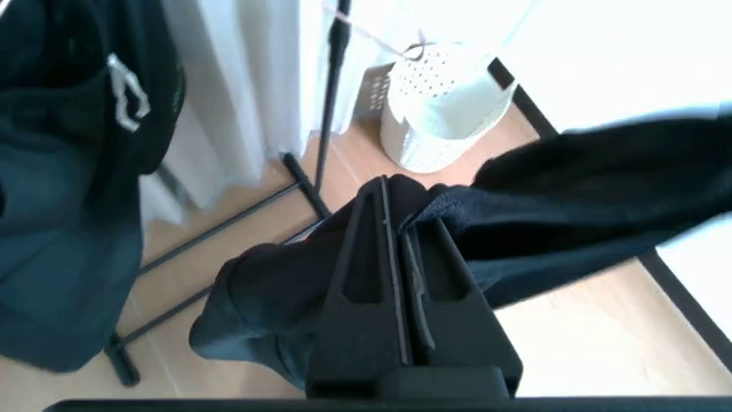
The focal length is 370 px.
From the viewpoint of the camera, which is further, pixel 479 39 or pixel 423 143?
pixel 479 39

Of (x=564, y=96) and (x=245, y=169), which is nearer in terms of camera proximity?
(x=245, y=169)

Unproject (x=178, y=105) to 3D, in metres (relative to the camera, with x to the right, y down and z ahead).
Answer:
(-0.336, -0.186, 0.687)

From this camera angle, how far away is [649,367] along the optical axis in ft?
4.399

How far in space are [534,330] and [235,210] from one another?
115.1 cm

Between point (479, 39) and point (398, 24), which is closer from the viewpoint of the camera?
point (398, 24)

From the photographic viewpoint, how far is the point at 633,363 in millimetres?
1340

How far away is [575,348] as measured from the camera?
1.331m

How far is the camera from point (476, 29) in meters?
1.352

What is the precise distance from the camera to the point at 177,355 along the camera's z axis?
3.701 feet

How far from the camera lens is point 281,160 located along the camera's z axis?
4.648ft

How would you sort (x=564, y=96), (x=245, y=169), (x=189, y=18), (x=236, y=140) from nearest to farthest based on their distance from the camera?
(x=189, y=18) → (x=236, y=140) → (x=245, y=169) → (x=564, y=96)

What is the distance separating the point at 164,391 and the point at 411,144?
1.068 meters

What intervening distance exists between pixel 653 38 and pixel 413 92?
77.9 cm

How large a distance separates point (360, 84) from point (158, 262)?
90.2 cm

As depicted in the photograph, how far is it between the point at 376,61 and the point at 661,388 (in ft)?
4.997

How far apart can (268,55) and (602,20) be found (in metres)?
1.097

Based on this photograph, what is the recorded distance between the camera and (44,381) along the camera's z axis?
1.047 m

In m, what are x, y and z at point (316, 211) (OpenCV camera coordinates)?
(-0.164, 0.015, 1.356)

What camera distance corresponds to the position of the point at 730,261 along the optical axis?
123.1cm

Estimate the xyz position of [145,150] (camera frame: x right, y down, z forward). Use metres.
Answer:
(-0.351, -0.092, 0.606)

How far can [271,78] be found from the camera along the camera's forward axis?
975 millimetres

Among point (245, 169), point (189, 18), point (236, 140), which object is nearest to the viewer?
point (189, 18)
